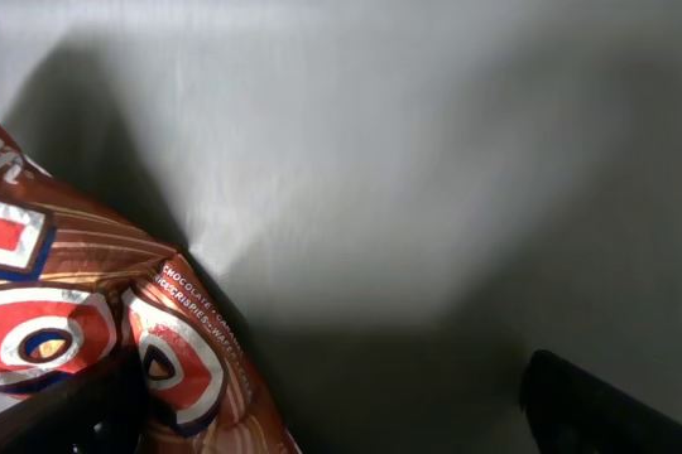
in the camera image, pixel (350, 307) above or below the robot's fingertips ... Above.
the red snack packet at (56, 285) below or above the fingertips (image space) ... Above.
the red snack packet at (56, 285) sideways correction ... 51 millimetres left.
